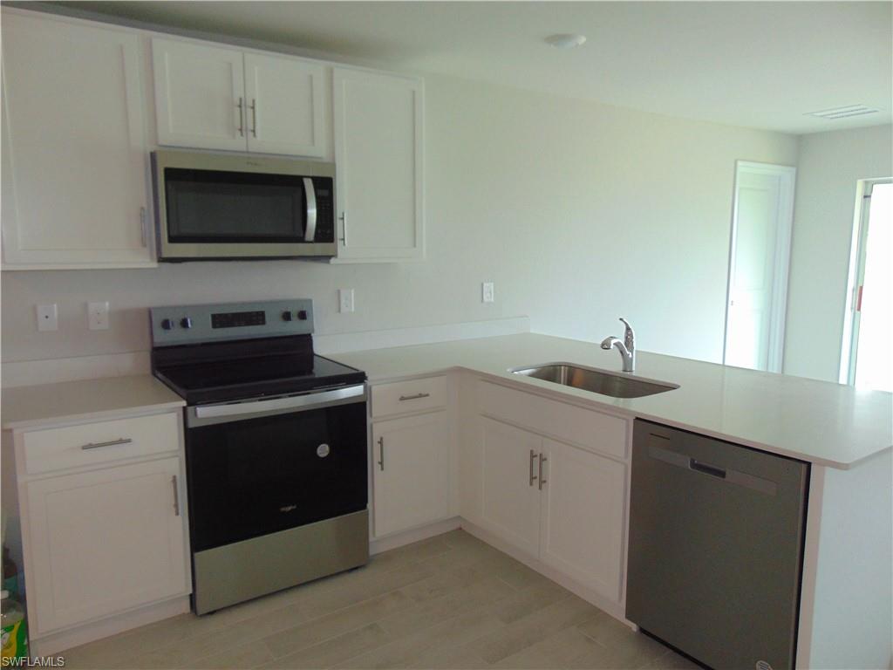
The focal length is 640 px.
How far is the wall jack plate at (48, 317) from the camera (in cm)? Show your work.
Endpoints: (46, 304), (46, 331)
Physical size: about 11.4 cm
Size in the image = 331 - 304 = 27 px
Depth = focal length * physical size / size in the image = 640 * 11.4 / 27 = 270.2 cm
